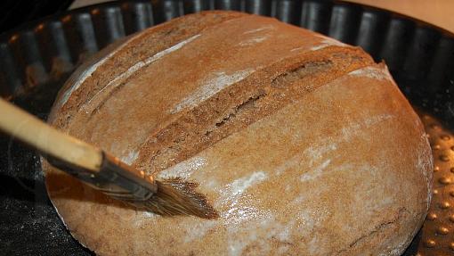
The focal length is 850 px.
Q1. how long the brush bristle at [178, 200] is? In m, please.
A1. Looks like 0.041 meters.

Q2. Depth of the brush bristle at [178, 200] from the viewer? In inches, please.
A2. 17.1 inches.

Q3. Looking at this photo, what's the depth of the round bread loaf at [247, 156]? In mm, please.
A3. Estimated at 457 millimeters.

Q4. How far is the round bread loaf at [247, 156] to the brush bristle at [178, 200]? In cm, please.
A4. About 4.7 centimeters.

